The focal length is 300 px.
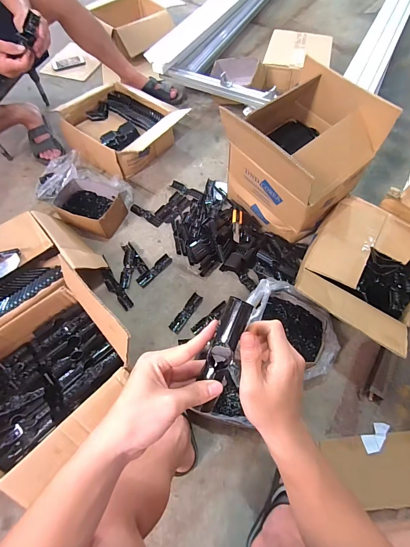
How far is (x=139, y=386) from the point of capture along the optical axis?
0.31 metres

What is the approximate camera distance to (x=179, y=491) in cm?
69.9

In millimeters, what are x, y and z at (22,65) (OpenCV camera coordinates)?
(-504, -577, 827)

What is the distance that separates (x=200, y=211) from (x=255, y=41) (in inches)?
45.70

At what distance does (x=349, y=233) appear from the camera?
846 mm

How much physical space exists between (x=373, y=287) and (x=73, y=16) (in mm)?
1307

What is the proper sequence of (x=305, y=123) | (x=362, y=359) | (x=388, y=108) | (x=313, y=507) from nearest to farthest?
1. (x=313, y=507)
2. (x=388, y=108)
3. (x=362, y=359)
4. (x=305, y=123)

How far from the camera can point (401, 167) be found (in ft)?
3.53

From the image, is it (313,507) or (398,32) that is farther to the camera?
(398,32)

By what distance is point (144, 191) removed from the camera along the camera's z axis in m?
1.11

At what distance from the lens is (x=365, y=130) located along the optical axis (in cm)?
75.9

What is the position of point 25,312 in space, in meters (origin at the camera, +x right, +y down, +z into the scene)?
(-0.459, 0.099, 0.791)

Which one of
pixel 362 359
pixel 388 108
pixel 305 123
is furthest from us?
pixel 305 123

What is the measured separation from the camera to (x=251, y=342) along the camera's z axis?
0.33 m

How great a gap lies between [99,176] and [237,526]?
113.7 centimetres

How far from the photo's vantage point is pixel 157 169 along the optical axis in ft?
3.83

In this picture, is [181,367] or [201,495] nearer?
[181,367]

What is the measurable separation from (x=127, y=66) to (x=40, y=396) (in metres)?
1.25

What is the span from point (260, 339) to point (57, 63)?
180.8 centimetres

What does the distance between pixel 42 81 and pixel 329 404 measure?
72.17 inches

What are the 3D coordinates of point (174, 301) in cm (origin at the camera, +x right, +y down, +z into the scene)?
(-9.1, 8.2, 89.5)

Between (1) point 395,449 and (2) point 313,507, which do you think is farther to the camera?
(1) point 395,449

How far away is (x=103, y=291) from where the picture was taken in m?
0.93
